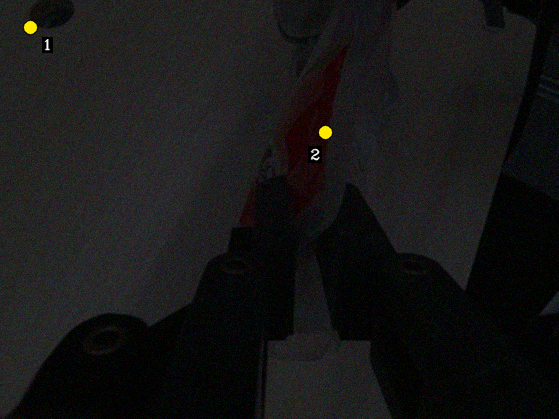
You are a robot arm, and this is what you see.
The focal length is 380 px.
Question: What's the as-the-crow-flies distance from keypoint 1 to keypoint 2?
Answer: About 45.9 cm

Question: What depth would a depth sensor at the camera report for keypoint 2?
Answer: About 11.1 cm

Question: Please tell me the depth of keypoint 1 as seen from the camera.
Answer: About 41.8 cm

